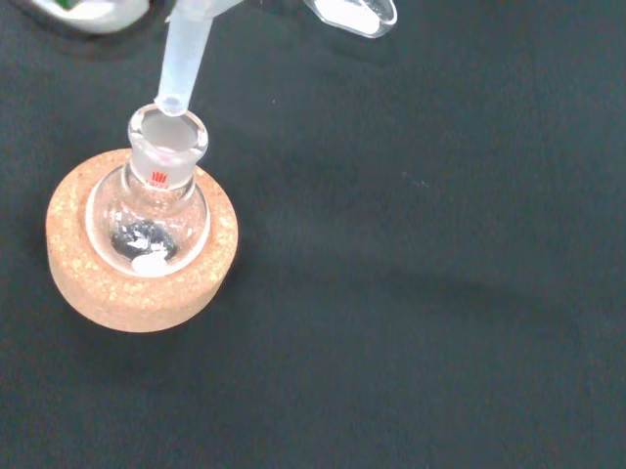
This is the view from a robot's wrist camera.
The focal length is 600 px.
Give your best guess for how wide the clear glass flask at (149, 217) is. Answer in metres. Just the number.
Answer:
0.043
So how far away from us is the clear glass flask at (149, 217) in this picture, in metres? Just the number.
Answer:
0.235
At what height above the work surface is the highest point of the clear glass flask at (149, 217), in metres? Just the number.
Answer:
0.090
